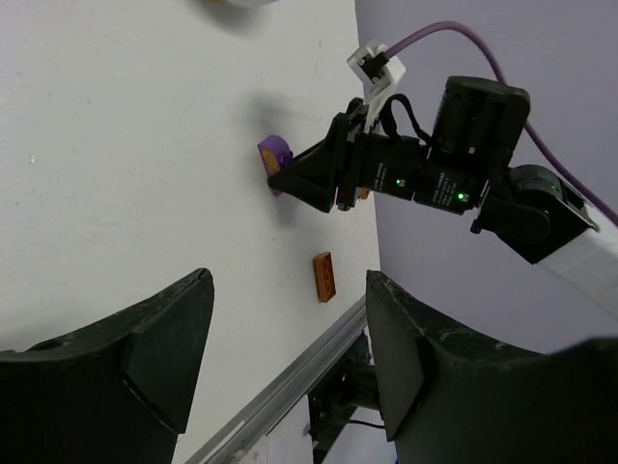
[INFO] foreground pick, the surface at (174, 417) vs the surface at (237, 182): surface at (174, 417)
[INFO] the surface at (610, 122) distance from lens (cm): 58.7
[INFO] line length the surface at (27, 226) to the surface at (610, 122) (cm): 76.1
